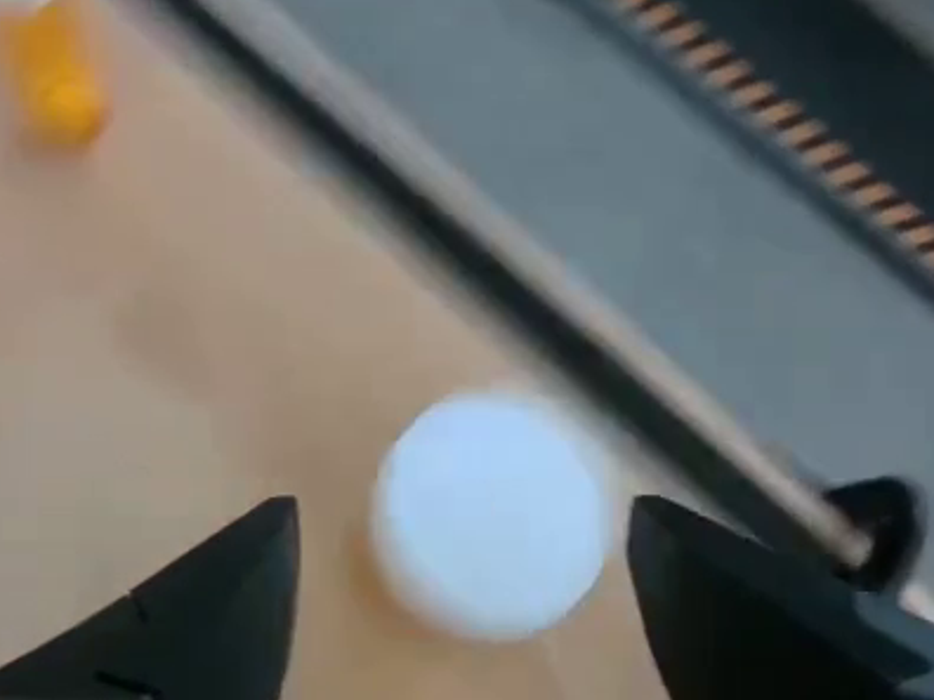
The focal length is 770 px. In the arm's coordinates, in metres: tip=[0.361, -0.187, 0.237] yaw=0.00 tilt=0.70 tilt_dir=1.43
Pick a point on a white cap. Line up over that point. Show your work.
White cap: at (491, 498)
Where the gripper would land: (450, 570)
Offset right in the image: about 0.008 m
Offset up in the image: about 0.013 m
Image right, in the arm's axes = (cos(yaw), sin(yaw)) = (cos(0.00), sin(0.00)) = (1.000, 0.000)
Image up, in the arm's axes = (-sin(yaw), cos(yaw)) = (0.000, 1.000)
Move = offset right * image right + offset up * image up = 0.008 * (1.000, 0.000) + 0.013 * (0.000, 1.000) = (0.008, 0.013) m
New position = tip + move = (0.361, -0.187) + (0.008, 0.013) = (0.369, -0.174) m
Length of the move = sqrt(0.008^2 + 0.013^2) = 0.015 m
Lined up before moving (within 0.02 m)? 0.015 < 0.02, so yes
